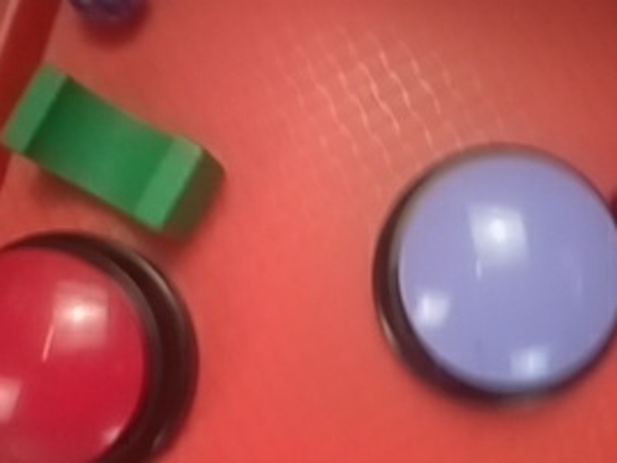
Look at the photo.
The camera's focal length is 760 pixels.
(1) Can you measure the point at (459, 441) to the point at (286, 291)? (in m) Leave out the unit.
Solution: 0.078
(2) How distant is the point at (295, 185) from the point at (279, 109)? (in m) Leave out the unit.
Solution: 0.027
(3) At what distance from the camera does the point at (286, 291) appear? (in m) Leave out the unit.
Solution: 0.264
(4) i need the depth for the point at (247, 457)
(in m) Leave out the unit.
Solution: 0.258
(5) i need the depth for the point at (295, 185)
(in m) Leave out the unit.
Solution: 0.269
